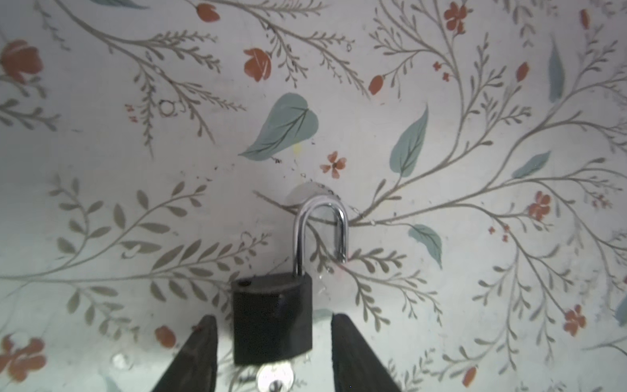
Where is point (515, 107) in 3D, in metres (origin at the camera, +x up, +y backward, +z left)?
(0.043, -0.150, -0.102)

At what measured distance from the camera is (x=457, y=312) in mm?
154

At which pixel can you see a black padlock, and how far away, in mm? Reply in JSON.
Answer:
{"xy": [269, 305], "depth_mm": 102}

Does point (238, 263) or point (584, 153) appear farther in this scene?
point (584, 153)

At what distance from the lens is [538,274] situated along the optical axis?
0.565ft

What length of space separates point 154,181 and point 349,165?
7.9 centimetres

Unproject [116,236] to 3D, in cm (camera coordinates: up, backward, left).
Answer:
(-1.4, -8.9, 7.2)

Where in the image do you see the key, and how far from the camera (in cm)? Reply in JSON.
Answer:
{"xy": [276, 379], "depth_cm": 11.9}

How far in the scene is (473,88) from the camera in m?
0.139

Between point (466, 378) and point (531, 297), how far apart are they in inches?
2.22

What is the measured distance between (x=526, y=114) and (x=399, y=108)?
0.077 meters

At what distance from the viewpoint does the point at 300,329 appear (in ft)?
0.358

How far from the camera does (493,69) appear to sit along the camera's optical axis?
14.2 cm

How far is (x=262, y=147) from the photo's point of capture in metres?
0.104

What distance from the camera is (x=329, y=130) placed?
4.49 inches

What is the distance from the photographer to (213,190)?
100mm

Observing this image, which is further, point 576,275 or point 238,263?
point 576,275

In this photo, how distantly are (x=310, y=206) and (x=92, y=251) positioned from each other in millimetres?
83

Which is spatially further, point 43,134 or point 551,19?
point 551,19
